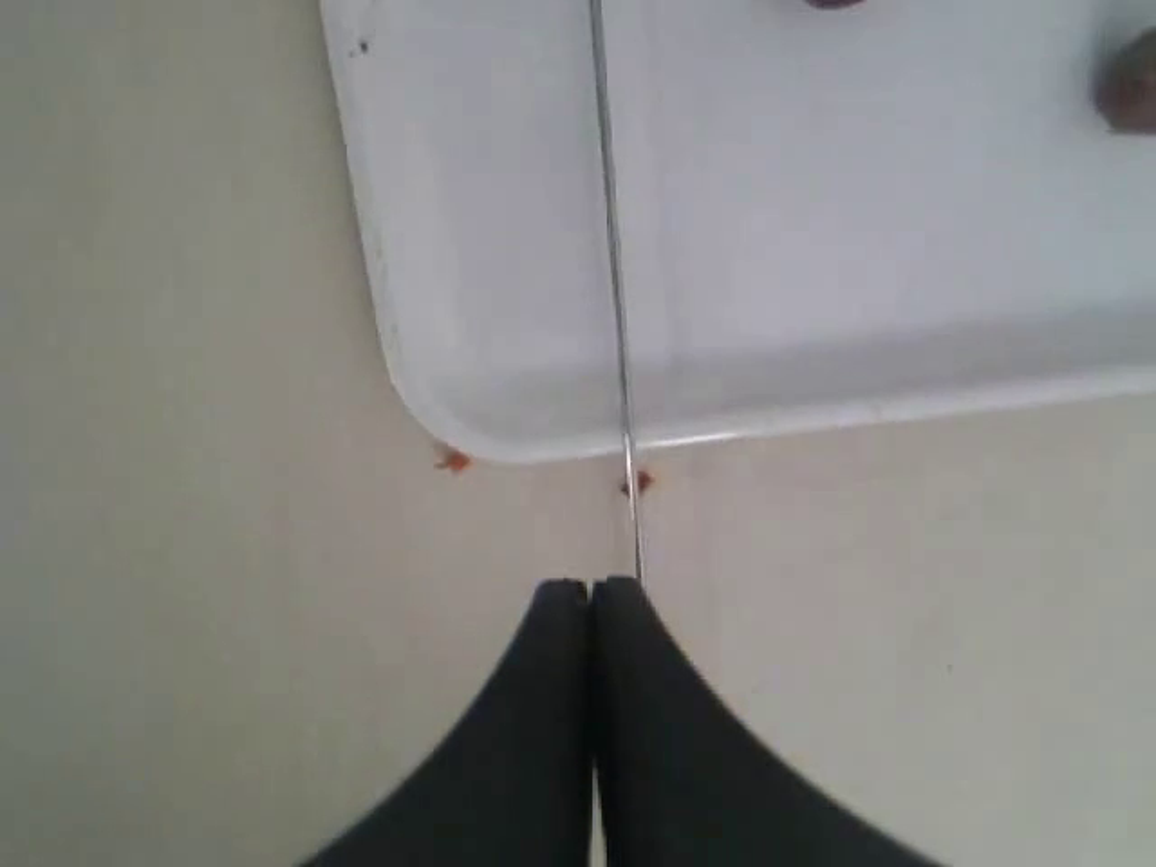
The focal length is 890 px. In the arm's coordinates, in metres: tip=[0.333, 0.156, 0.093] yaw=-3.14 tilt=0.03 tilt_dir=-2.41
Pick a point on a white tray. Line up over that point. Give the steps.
White tray: pixel (889, 217)
Going straight down, the gripper lands at: (565, 397)
Offset right in the picture: about 0.075 m
Offset up in the picture: about 0.045 m
Picture right, in the arm's axes = (cos(yaw), sin(yaw)) = (cos(-3.14), sin(-3.14)) = (-1.000, -0.002)
Picture up, in the arm's axes = (-sin(yaw), cos(yaw)) = (0.002, -1.000)
Move = offset right * picture right + offset up * picture up = 0.075 * (-1.000, -0.002) + 0.045 * (0.002, -1.000) = (-0.075, -0.045) m
Target = tip + move = (0.333, 0.156) + (-0.075, -0.045) = (0.258, 0.111) m
Length of the move = sqrt((-0.075)^2 + (-0.045)^2) = 0.087 m
Lined up before the move (within 0.02 m)? 0.087 >= 0.02, so no
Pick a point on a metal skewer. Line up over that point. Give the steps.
Metal skewer: pixel (600, 62)
Going straight down, the gripper lands at: (565, 397)
Offset right in the picture: about 0.006 m
Offset up in the picture: about 0.077 m
Picture right, in the arm's axes = (cos(yaw), sin(yaw)) = (cos(-3.14), sin(-3.14)) = (-1.000, -0.002)
Picture up, in the arm's axes = (-sin(yaw), cos(yaw)) = (0.002, -1.000)
Move = offset right * picture right + offset up * picture up = 0.006 * (-1.000, -0.002) + 0.077 * (0.002, -1.000) = (-0.006, -0.077) m
Target = tip + move = (0.333, 0.156) + (-0.006, -0.077) = (0.327, 0.079) m
Length of the move = sqrt((-0.006)^2 + (-0.077)^2) = 0.077 m
Lined up before the move (within 0.02 m)? 0.077 >= 0.02, so no
